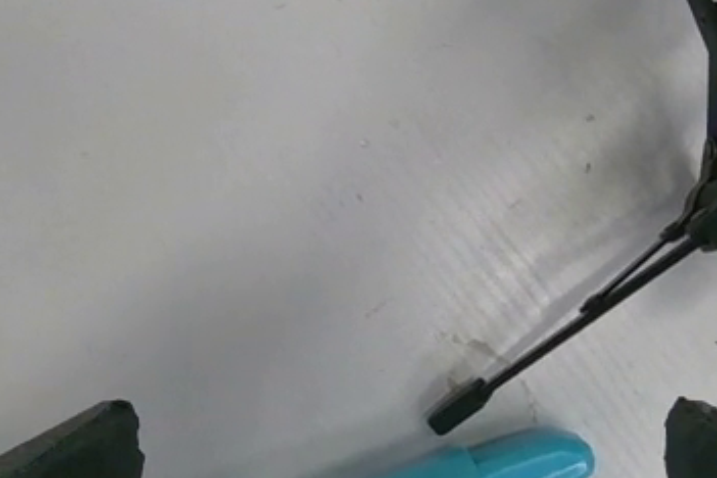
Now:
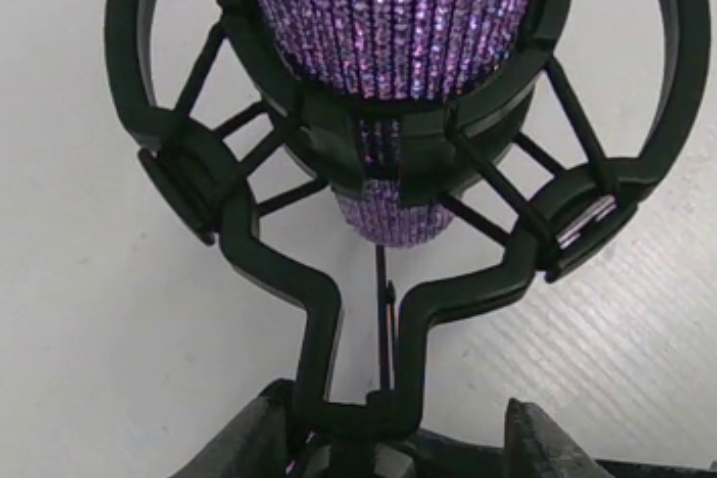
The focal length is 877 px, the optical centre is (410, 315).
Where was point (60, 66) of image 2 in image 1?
out of view
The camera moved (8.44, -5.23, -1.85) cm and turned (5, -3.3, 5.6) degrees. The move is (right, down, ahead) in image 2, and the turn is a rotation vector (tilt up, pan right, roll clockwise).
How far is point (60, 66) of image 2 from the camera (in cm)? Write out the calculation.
Match in image 1: out of view, so can't triangulate
Depth: about 33.5 cm
